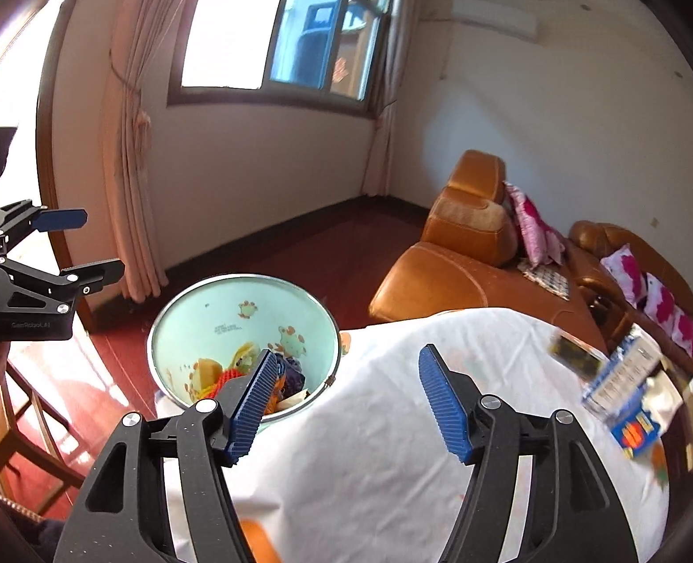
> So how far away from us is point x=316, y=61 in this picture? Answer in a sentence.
Point x=316, y=61 lies at roughly 136.8 centimetres from the camera.
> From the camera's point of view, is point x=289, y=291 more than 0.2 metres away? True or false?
true
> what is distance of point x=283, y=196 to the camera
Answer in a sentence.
The distance between the lens and point x=283, y=196 is 163.6 centimetres.
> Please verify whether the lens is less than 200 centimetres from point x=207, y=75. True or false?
true
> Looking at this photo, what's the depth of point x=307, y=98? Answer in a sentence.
The distance between the lens and point x=307, y=98 is 139.1 centimetres.
